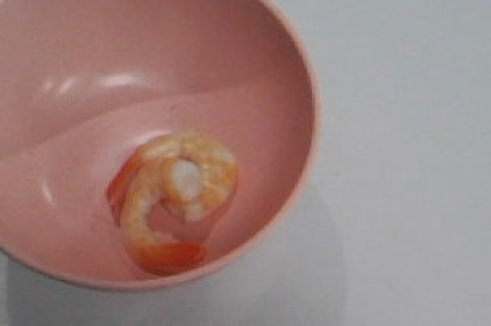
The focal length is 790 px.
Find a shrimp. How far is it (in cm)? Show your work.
Pixel: (183, 170)
Edges: (115, 177), (208, 216)
Size in the image = √((208 - 115)² + (216 - 177)²) = 101 px
Actual size ≈ 4.2 cm
Distance = focal length × actual size / size in the image = 790 × 4.2 / 101 = 32.9 cm
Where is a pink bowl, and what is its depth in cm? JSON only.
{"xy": [112, 50], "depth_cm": 32.8}
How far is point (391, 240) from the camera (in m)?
0.331
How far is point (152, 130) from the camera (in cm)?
33.7
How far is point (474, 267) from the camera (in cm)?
32.8
